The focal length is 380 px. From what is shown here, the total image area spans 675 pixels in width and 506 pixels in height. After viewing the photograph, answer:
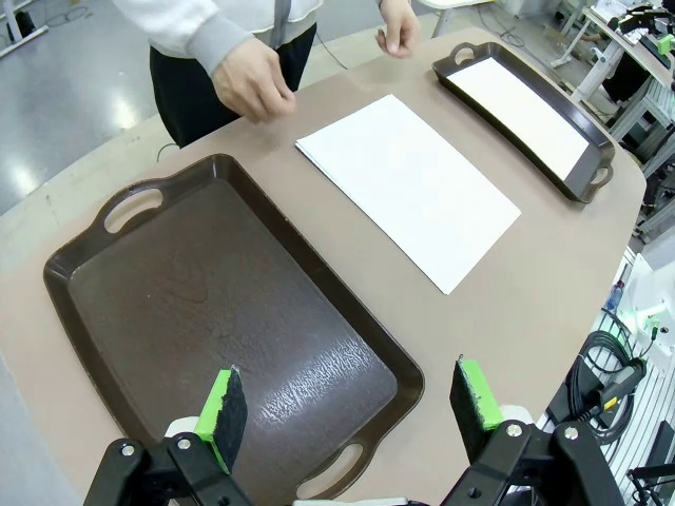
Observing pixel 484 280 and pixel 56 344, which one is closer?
pixel 56 344

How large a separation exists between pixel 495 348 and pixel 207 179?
430mm

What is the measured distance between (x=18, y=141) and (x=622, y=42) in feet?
10.343

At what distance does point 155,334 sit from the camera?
14.97 inches

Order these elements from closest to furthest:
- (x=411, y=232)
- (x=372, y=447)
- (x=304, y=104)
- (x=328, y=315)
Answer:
(x=372, y=447)
(x=328, y=315)
(x=411, y=232)
(x=304, y=104)

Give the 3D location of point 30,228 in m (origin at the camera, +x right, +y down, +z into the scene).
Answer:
(-1.324, -0.121, 1.271)

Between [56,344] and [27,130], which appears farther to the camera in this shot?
[27,130]

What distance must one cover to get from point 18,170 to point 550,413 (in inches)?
86.94

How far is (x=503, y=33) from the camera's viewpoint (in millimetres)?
2594

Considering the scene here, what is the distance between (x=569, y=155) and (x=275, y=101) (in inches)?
22.86

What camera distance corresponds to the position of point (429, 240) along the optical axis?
49.8cm

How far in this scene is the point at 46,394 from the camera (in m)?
0.326

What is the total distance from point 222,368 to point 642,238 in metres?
2.460

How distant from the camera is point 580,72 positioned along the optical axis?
2630mm

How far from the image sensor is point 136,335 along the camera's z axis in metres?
0.376

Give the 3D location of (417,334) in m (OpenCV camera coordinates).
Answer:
(0.097, 0.093, 0.439)

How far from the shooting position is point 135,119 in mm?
1603

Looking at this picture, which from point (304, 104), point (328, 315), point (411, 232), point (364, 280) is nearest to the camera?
point (328, 315)

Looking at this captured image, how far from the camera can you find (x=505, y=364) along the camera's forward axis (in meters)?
0.441

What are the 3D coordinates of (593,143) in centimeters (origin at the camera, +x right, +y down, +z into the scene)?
(57.5, -25.0, 68.7)

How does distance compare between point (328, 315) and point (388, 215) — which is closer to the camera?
point (328, 315)

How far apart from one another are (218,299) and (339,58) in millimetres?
2023

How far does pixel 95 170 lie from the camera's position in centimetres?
145.3
